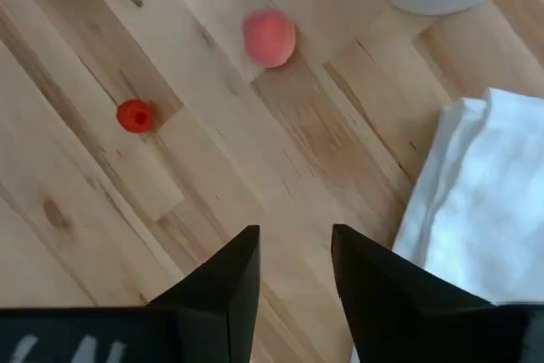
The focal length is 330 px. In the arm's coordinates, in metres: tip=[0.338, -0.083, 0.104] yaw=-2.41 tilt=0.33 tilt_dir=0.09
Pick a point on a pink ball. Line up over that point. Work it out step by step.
Pink ball: pixel (268, 26)
Going straight down, the gripper lands at: (331, 182)
Offset right in the picture ≈ -0.034 m
Offset up in the picture ≈ 0.091 m
Picture right, in the arm's axes = (cos(yaw), sin(yaw)) = (cos(-2.41), sin(-2.41)) = (-0.744, -0.668)
Picture up, in the arm's axes = (-sin(yaw), cos(yaw)) = (0.668, -0.744)
Move = offset right × picture right + offset up × picture up = -0.034 × (-0.744, -0.668) + 0.091 × (0.668, -0.744) = (0.086, -0.045) m
Goal = tip + move = (0.338, -0.083) + (0.086, -0.045) = (0.424, -0.128) m
Length of the move = √(0.086² + (-0.045)²) = 0.097 m
Lined up before moving (within 0.02 m)? 0.097 ≥ 0.02, so no
